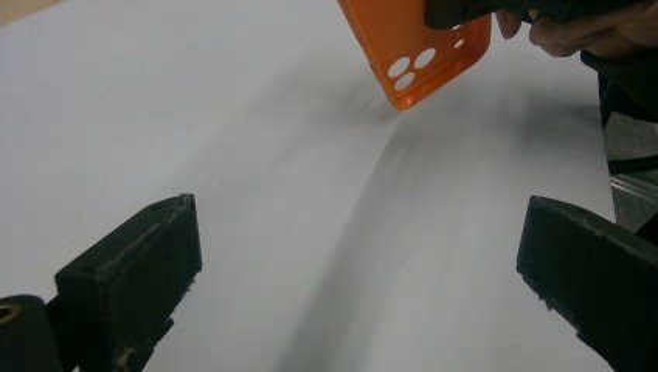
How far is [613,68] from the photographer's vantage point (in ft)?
0.77

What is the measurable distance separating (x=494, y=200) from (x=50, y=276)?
26.9 centimetres

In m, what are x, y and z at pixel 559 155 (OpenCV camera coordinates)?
(0.193, -0.026, 0.280)

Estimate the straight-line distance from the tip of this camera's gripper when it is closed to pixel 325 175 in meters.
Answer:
0.12

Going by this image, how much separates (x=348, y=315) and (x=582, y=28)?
201 mm

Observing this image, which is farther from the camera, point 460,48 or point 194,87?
point 194,87

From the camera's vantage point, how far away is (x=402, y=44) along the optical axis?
0.19 metres

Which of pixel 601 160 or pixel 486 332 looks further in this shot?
pixel 601 160

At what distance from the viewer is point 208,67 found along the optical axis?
28.1cm

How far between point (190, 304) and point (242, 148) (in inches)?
4.29

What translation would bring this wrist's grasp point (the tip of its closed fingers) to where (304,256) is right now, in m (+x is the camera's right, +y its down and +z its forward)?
(-0.023, 0.033, 0.079)

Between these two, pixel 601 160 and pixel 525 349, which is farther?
pixel 601 160

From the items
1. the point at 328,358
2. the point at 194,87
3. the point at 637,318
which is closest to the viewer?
the point at 637,318

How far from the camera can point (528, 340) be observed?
183 mm

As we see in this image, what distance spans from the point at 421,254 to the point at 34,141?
253mm

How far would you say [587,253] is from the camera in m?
0.07

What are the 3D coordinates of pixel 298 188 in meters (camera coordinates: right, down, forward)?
(-0.020, 0.001, 0.221)

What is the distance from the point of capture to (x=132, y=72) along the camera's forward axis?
0.26m

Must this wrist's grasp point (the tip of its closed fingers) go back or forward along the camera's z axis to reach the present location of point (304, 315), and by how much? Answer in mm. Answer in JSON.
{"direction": "forward", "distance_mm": 59}

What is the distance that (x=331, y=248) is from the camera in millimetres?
198

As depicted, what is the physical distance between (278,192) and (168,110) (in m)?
0.11

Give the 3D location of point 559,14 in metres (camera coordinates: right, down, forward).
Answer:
(0.114, -0.085, 0.166)

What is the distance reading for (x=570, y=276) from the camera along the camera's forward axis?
7.3cm

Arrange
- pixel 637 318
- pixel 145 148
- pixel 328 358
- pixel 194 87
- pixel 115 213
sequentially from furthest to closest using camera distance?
1. pixel 194 87
2. pixel 145 148
3. pixel 115 213
4. pixel 328 358
5. pixel 637 318

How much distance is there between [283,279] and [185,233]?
11.0 cm

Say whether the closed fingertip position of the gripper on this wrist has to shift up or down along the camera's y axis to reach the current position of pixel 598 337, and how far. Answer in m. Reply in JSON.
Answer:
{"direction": "down", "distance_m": 0.023}

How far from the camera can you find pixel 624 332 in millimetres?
63
